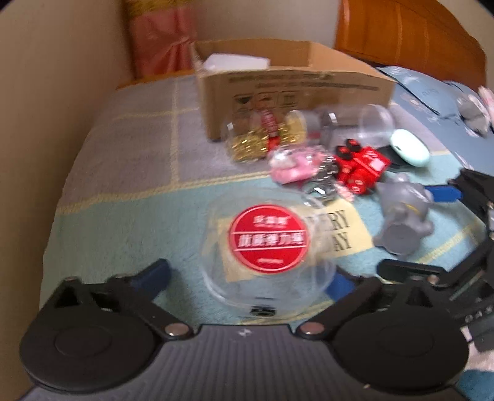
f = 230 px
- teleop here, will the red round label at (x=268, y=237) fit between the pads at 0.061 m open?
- yep
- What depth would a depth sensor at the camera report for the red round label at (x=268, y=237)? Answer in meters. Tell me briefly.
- Approximately 0.119 m.
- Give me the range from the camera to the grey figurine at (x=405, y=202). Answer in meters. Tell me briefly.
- 0.147 m from the camera.
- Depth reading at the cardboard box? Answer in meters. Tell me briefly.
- 0.196 m from the camera.
